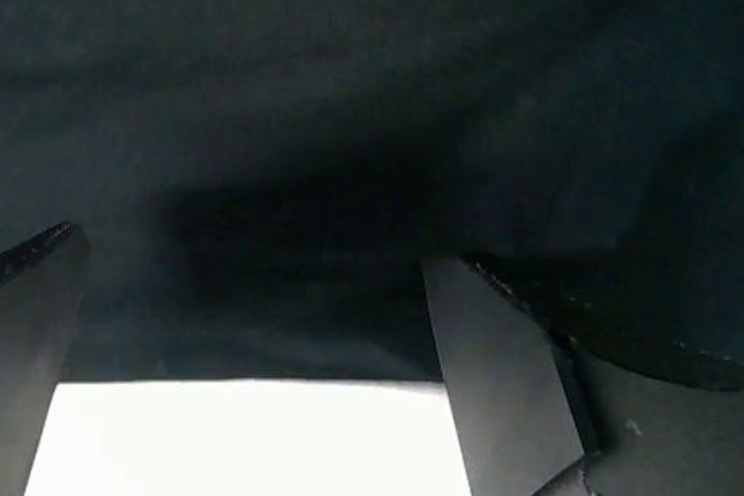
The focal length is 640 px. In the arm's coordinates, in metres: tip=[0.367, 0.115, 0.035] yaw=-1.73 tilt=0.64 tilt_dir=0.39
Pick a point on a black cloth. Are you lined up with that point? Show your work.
Black cloth: pixel (365, 21)
Where the gripper would land if lowered straight down: (280, 211)
Error right in the picture ≈ 0.021 m
Error up in the picture ≈ 0.049 m
Picture right, in the arm's axes = (cos(yaw), sin(yaw)) = (cos(-1.73), sin(-1.73)) = (-0.159, -0.987)
Picture up, in the arm's axes = (-sin(yaw), cos(yaw)) = (0.987, -0.159)
Move = error right * picture right + error up * picture up = 0.021 * (-0.159, -0.987) + 0.049 * (0.987, -0.159) = (0.045, -0.029) m
Goal = tip + move = (0.367, 0.115) + (0.045, -0.029) = (0.412, 0.086) m
Distance to move = sqrt(0.045^2 + (-0.029)^2) = 0.054 m
Lined up (within 0.02 m)? 0.054 >= 0.02, so no
